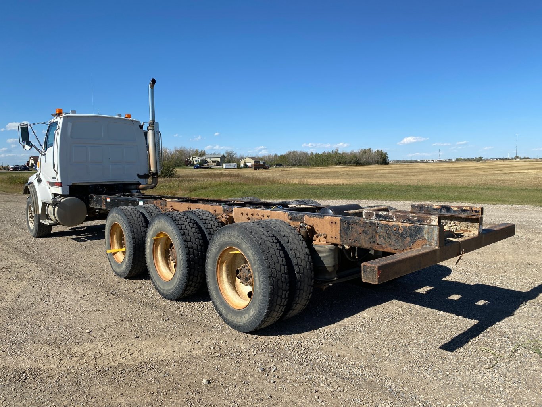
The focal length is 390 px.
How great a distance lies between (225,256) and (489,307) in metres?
3.04

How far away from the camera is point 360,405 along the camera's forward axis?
2.64 meters

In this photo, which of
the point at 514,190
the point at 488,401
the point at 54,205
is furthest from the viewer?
the point at 514,190

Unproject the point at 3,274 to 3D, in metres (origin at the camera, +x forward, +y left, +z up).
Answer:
(6.01, 4.08, -1.08)

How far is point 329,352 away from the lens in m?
3.41

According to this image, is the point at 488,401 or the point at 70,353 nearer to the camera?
the point at 488,401

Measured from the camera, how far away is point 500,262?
6383mm

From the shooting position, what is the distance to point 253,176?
144 feet

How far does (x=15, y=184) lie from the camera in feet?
98.4

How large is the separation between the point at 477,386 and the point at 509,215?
10628mm

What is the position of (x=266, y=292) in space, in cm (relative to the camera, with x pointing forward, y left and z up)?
(344, 4, -78)

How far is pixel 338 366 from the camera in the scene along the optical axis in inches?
125

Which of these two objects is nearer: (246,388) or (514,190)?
(246,388)

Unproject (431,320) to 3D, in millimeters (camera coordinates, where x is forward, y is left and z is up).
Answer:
(4070, -1659, -1205)

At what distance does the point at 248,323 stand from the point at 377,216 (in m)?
1.65

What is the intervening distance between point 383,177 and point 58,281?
46587mm

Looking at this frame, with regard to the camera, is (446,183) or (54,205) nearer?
(54,205)

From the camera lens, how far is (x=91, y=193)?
8359 millimetres

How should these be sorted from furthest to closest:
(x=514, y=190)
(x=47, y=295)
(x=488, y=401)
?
(x=514, y=190), (x=47, y=295), (x=488, y=401)

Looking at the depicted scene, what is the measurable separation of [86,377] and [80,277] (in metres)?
3.10

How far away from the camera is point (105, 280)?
18.5ft

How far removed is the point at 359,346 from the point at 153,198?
4.91 m

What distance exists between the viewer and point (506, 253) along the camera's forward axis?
275 inches
